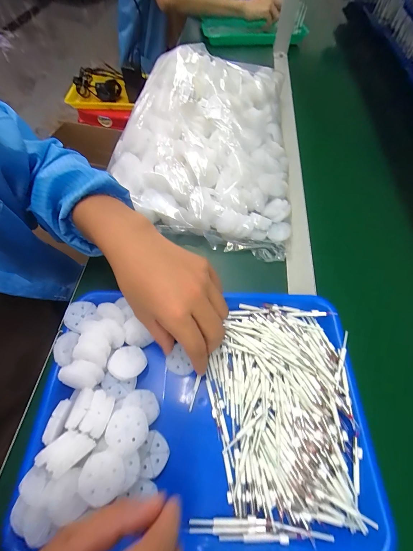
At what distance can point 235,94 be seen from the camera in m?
0.458

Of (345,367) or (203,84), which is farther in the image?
(203,84)

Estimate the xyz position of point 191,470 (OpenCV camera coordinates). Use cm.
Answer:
(-1.5, 19.9, 25.6)

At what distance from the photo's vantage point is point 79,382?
26.5cm

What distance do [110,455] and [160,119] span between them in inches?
19.13

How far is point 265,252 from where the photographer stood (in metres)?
0.386

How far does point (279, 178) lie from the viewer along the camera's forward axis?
16.49 inches

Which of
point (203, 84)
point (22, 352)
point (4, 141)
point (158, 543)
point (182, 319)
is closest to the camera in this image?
point (158, 543)

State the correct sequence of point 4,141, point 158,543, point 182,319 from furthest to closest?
point 4,141 → point 182,319 → point 158,543

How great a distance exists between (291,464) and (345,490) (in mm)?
53

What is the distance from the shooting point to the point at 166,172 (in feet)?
1.278

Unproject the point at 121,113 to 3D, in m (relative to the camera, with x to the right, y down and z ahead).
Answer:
(-0.303, -0.578, 0.896)

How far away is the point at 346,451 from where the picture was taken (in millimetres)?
249

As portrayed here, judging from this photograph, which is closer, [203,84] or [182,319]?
[182,319]

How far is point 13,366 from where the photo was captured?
29.7 cm

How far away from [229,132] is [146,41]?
2.414 feet

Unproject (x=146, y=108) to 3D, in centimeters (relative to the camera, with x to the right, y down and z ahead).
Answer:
(-10.9, -30.3, 45.7)

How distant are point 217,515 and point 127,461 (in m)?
0.098

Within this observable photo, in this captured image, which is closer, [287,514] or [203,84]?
[287,514]

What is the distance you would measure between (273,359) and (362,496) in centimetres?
14.4

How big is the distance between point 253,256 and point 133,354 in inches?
8.72

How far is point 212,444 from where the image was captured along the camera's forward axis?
263 mm

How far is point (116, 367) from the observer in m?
0.278
